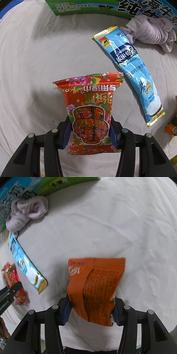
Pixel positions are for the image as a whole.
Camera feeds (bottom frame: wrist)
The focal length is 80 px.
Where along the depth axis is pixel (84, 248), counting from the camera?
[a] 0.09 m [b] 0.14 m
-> [a] 0.09 m
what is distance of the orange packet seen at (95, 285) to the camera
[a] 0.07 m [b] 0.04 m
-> [a] 0.07 m
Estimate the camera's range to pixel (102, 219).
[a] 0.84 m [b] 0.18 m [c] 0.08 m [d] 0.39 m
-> [c] 0.08 m
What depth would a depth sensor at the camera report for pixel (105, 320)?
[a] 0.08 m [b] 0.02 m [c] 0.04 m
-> [a] 0.08 m
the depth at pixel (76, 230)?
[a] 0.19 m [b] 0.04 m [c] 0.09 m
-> [c] 0.09 m
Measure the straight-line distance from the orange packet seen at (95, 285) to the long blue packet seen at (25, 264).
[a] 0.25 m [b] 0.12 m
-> [b] 0.12 m
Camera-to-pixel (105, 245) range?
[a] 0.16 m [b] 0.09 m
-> [b] 0.09 m
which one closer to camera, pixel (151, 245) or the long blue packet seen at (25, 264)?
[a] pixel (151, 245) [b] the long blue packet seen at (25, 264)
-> [a] pixel (151, 245)
